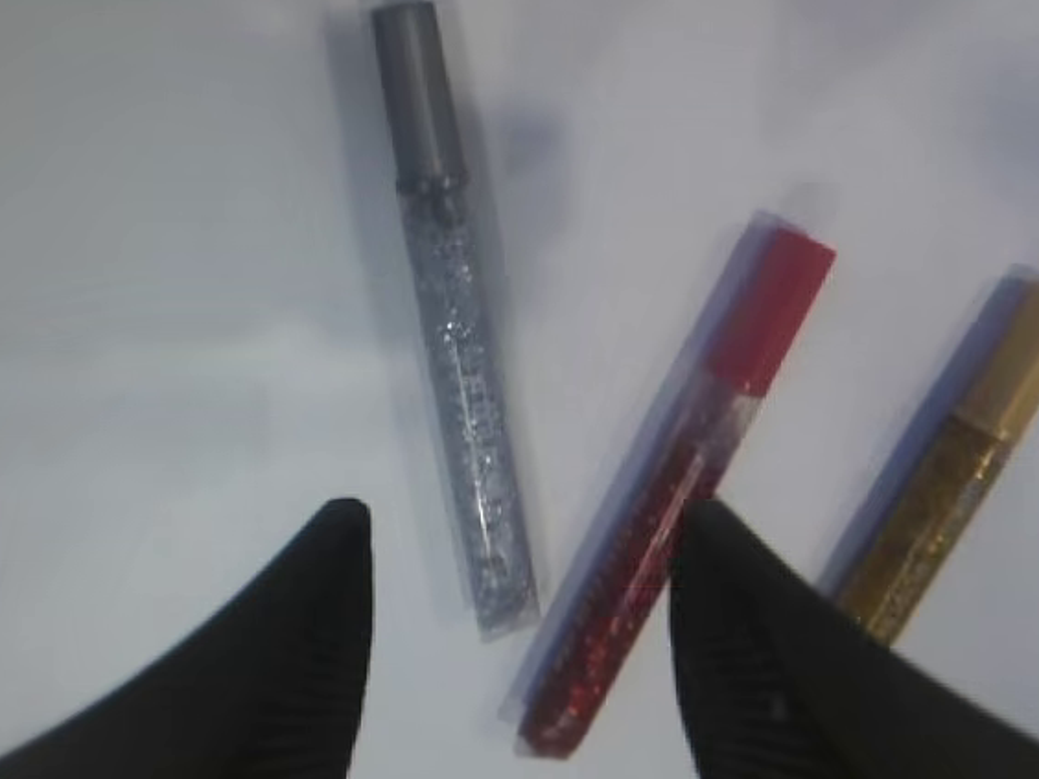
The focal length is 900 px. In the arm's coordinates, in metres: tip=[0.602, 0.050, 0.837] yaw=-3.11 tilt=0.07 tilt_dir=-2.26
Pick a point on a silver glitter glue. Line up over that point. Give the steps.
Silver glitter glue: pixel (454, 325)
Going straight down, the gripper lands at: (506, 378)
Error right in the picture ~ -0.011 m
Error up in the picture ~ 0.012 m
Picture right, in the arm's axes = (cos(yaw), sin(yaw)) = (cos(-3.11), sin(-3.11)) = (-1.000, -0.032)
Picture up, in the arm's axes = (-sin(yaw), cos(yaw)) = (0.032, -1.000)
Move = error right * picture right + error up * picture up = -0.011 * (-1.000, -0.032) + 0.012 * (0.032, -1.000) = (0.011, -0.012) m
New position = tip + move = (0.602, 0.050) + (0.011, -0.012) = (0.613, 0.038) m
Length of the move = sqrt(0.011**2 + (-0.012)**2) = 0.016 m
Lined up before moving (within 0.02 m)? 0.016 < 0.02, so yes
